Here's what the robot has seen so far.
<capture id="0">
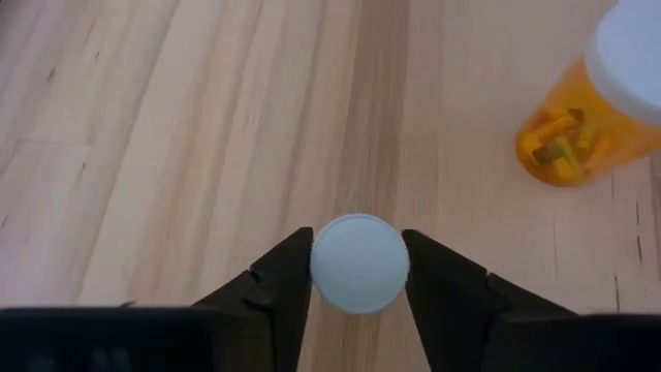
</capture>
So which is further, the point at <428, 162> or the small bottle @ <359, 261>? point at <428, 162>
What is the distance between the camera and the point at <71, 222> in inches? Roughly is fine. 7
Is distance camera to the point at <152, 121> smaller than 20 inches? yes
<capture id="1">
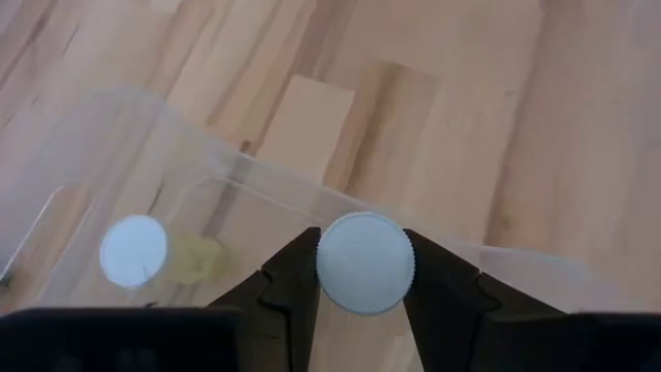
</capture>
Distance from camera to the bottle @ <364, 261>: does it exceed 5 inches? no
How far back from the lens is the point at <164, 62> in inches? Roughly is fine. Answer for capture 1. 9
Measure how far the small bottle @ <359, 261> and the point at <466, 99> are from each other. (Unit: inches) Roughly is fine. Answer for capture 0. 5
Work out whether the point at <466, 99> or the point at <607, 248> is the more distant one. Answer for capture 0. point at <466, 99>
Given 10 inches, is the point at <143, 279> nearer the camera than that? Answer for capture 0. yes
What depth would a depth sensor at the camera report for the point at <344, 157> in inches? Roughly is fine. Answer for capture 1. 8
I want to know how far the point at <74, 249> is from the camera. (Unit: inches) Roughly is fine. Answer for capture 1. 8
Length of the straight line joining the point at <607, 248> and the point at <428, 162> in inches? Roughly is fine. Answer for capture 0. 3
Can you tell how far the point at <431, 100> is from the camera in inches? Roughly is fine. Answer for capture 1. 8
